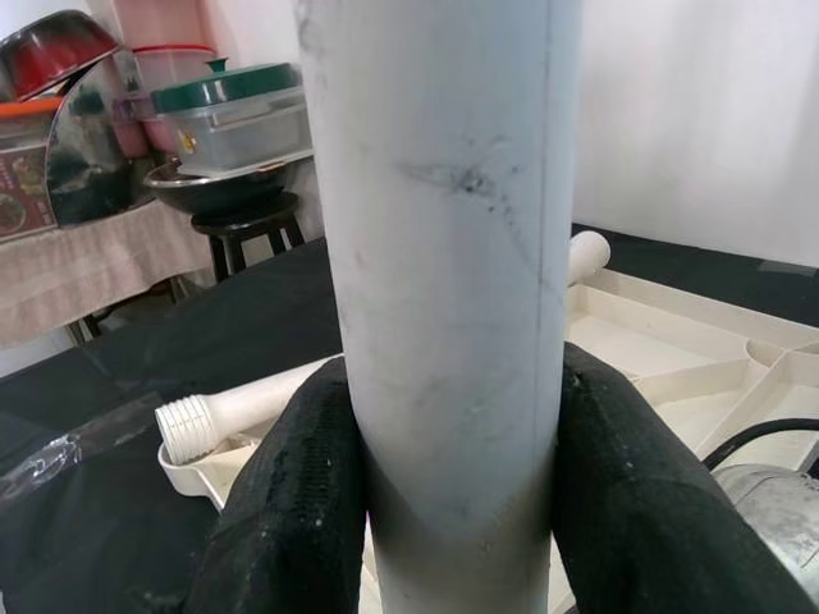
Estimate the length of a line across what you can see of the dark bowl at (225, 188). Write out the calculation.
True span ~ 24.3 cm
Opposite edges: (150, 188), (282, 189)
Apparent span = sqrt((282 - 150)**2 + (189 - 188)**2) = 132 px
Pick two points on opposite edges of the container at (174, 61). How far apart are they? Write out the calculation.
True span ~ 16.1 cm
Opposite edges: (138, 71), (214, 52)
Apparent span = sqrt((214 - 138)**2 + (71 - 52)**2) = 78 px
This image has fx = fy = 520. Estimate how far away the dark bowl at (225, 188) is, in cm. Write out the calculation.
Depth = focal length * true span / apparent span = 520 * 24.3 / 132 = 95.7 cm
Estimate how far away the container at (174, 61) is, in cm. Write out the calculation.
Depth = focal length * true span / apparent span = 520 * 16.1 / 78 = 107.3 cm
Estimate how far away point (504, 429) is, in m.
0.07
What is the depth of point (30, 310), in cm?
98.4
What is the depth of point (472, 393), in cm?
6.2
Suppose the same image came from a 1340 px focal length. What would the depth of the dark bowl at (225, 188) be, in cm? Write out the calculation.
Depth = focal length * true span / apparent span = 1340 * 24.3 / 132 = 246.7 cm
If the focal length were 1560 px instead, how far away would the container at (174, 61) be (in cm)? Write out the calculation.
Depth = focal length * true span / apparent span = 1560 * 16.1 / 78 = 322.0 cm
